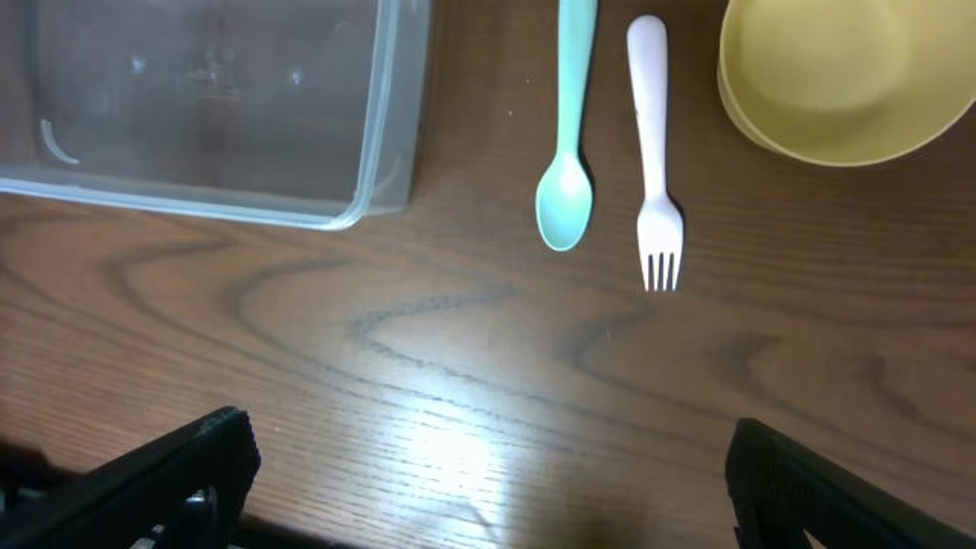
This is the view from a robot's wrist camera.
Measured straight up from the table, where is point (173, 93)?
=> 0.0 cm
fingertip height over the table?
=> 22.0 cm
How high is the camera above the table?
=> 31.0 cm
